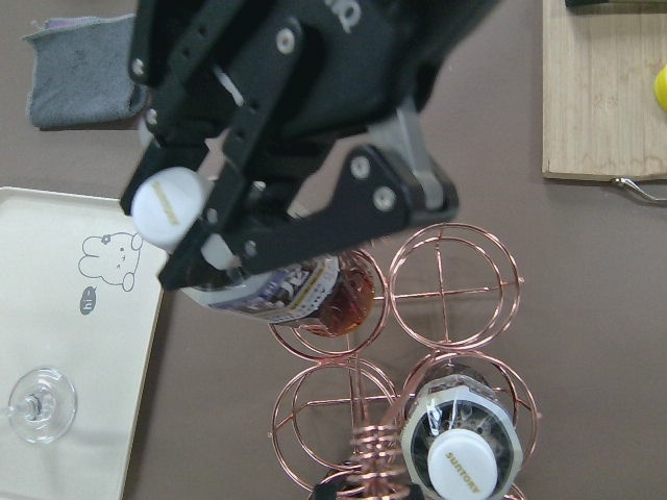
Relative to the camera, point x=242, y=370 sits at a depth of 45cm.
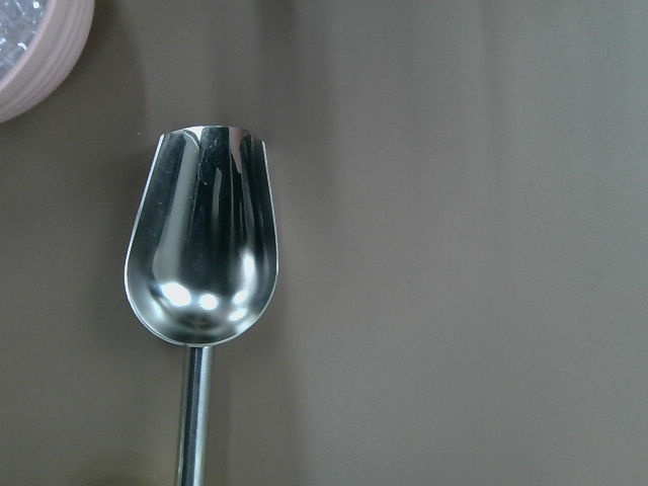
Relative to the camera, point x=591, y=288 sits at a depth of 33cm.
